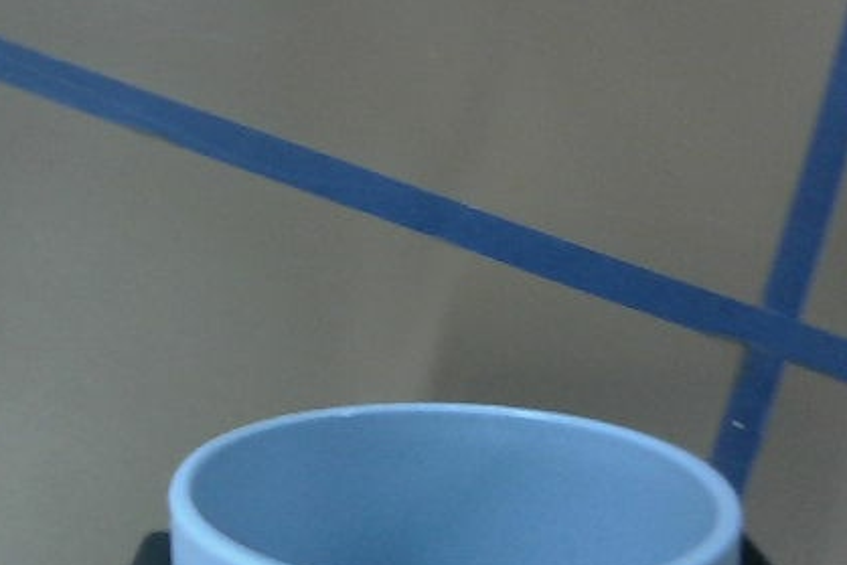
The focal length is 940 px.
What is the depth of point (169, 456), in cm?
22.2
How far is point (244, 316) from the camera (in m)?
0.224
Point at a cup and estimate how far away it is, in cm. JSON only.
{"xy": [392, 553], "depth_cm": 15.4}
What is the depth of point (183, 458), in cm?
22.1
